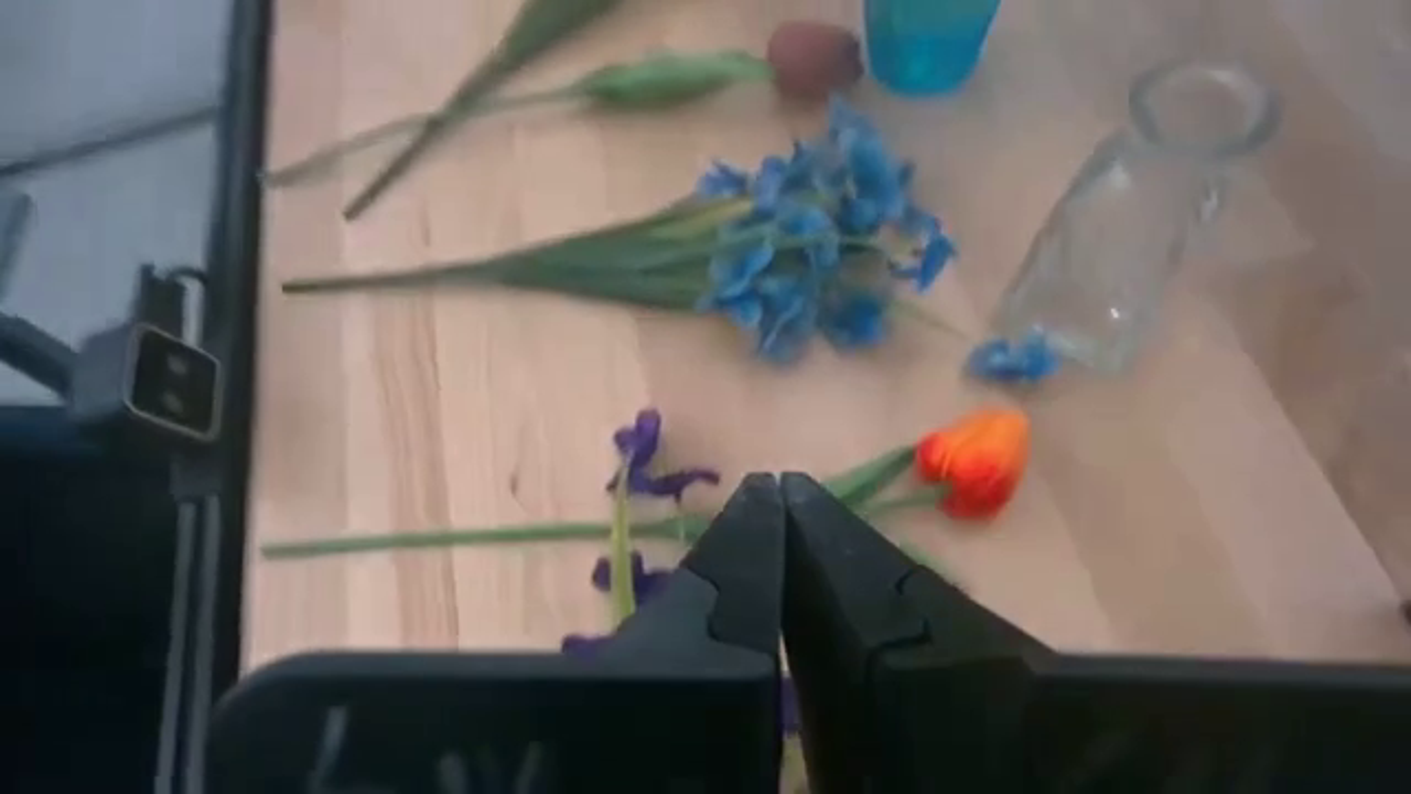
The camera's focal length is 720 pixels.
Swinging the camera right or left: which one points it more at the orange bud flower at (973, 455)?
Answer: Right.
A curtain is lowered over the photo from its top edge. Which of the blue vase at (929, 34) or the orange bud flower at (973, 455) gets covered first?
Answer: The blue vase.
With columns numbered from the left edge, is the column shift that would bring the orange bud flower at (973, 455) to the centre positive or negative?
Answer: Negative.
